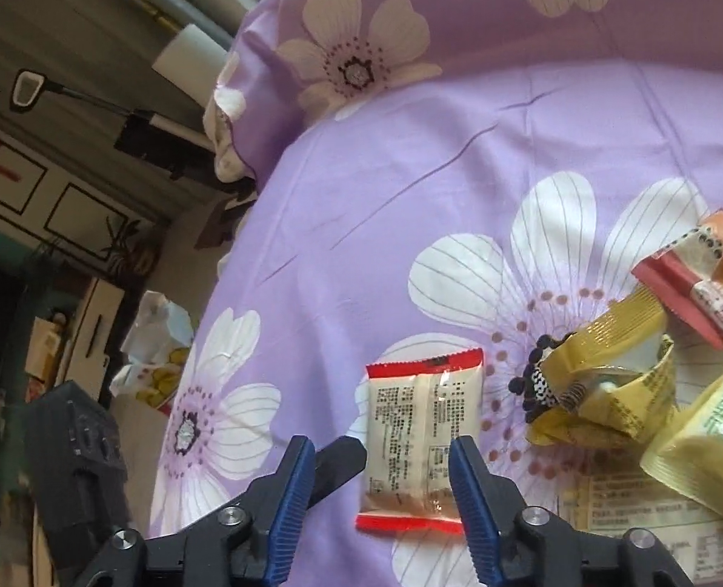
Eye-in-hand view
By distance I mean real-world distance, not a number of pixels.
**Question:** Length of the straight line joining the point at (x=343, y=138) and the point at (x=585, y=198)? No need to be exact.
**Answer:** Roughly 26 centimetres

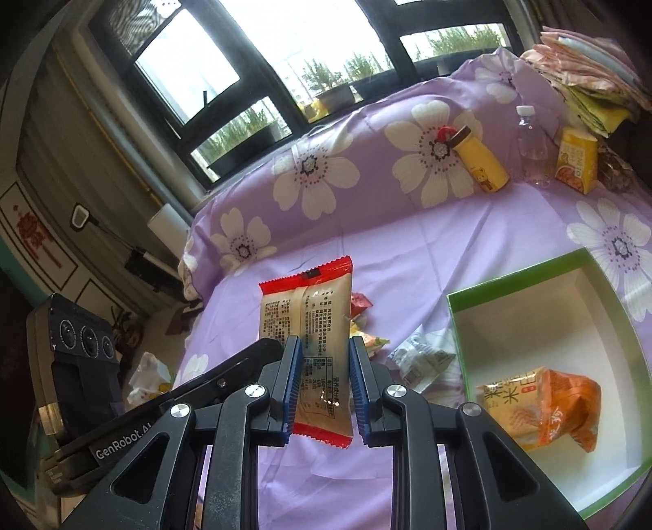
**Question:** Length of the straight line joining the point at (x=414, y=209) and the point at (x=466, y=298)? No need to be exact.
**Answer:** Roughly 30 centimetres

